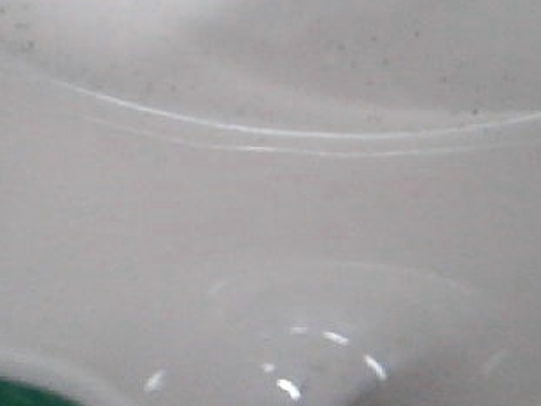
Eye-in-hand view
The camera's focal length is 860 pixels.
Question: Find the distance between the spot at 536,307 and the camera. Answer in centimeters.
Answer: 10.5 cm

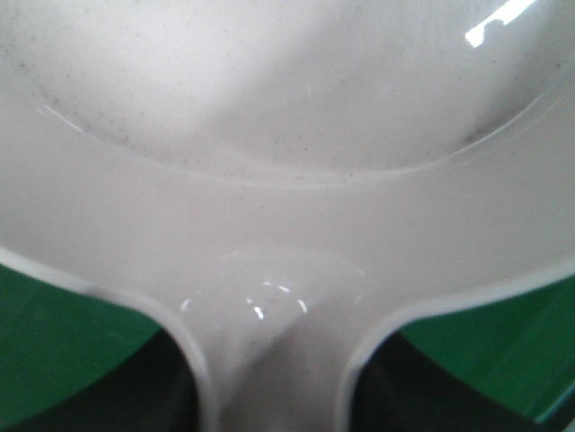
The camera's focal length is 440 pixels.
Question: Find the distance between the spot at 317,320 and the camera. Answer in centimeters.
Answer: 9.2 cm

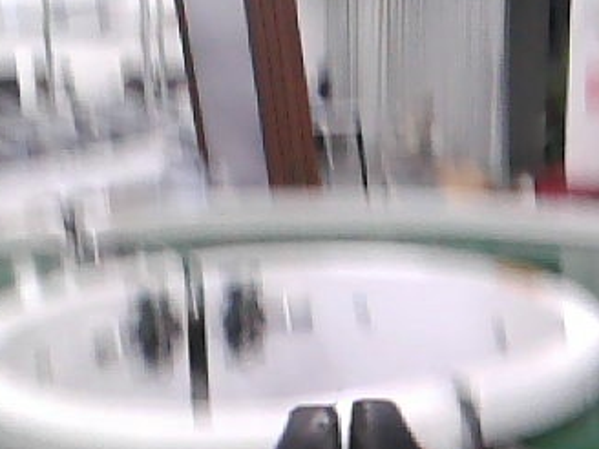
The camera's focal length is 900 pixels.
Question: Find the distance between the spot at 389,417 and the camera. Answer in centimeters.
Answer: 13.9 cm

